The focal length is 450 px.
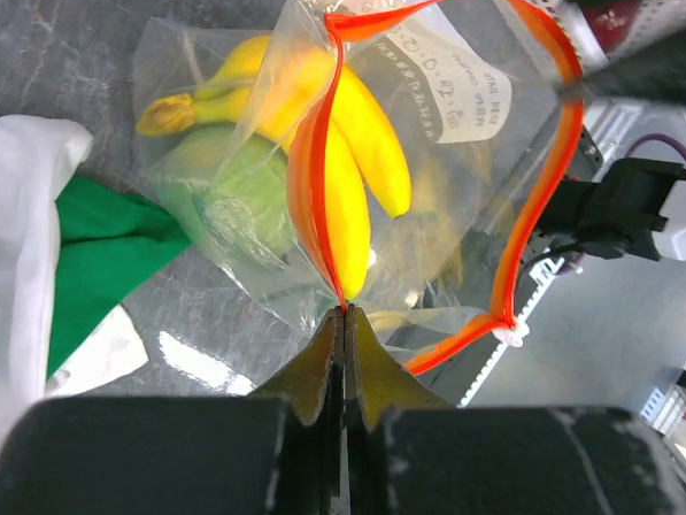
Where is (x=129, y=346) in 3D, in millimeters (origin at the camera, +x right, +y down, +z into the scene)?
(-163, 68, 344)

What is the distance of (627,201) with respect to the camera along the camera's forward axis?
0.386 m

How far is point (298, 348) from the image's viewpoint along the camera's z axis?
41.5cm

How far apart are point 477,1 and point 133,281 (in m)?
0.391

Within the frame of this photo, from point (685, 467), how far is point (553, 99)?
685mm

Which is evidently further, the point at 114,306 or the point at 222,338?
the point at 222,338

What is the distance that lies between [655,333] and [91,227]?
74.9 centimetres

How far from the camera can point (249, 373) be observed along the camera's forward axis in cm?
39.9

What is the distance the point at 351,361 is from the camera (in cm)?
10.0

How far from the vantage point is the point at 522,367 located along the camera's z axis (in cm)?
55.2

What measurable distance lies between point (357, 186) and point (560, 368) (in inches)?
17.55

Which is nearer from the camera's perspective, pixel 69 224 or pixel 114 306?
pixel 69 224

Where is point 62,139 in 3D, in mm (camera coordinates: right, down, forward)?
(-170, -71, 274)

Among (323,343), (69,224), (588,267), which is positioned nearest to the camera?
(323,343)

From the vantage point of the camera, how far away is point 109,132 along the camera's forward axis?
319 mm

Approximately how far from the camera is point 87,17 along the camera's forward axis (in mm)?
300

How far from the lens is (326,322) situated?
13.1cm

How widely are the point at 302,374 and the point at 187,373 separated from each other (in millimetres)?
317

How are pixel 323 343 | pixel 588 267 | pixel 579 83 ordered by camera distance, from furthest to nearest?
pixel 588 267, pixel 579 83, pixel 323 343

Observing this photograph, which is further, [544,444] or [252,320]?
[252,320]

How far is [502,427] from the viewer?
0.107ft

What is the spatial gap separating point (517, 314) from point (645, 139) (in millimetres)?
288

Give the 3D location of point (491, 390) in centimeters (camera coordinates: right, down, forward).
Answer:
(17.8, 15.9, 53.6)
